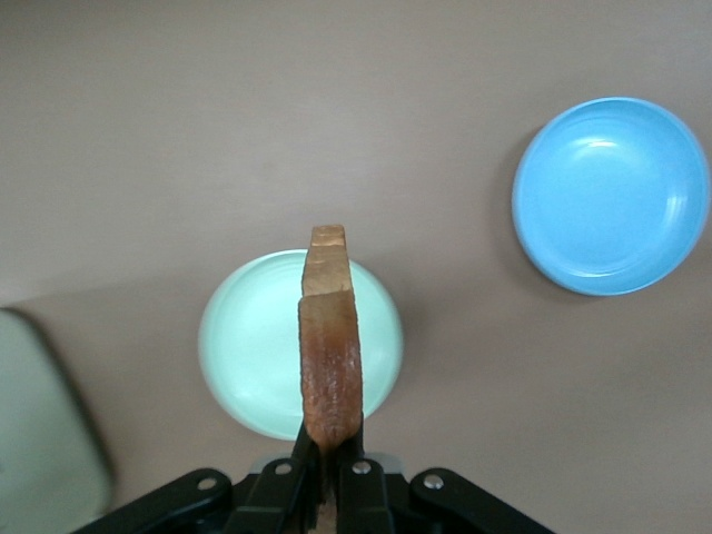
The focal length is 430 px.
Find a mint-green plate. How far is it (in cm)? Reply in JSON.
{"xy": [250, 322], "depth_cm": 45.6}
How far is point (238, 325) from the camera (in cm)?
45.4
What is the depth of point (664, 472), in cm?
48.7
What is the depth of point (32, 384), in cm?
40.2
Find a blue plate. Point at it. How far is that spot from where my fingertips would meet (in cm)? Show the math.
Where the fingertips would meet: at (332, 434), depth ≈ 16.4 cm
Blue plate: at (612, 194), depth ≈ 44.4 cm
Forward = object depth − fingertip depth = 44.4 − 16.4 = 28.0 cm
Right of the fingertips ≈ 27.3 cm
Down from the fingertips ≈ -14.3 cm
Total distance = √(forward² + right² + down²) = √(28.0² + 27.3² + (-14.3)²) = 41.6 cm
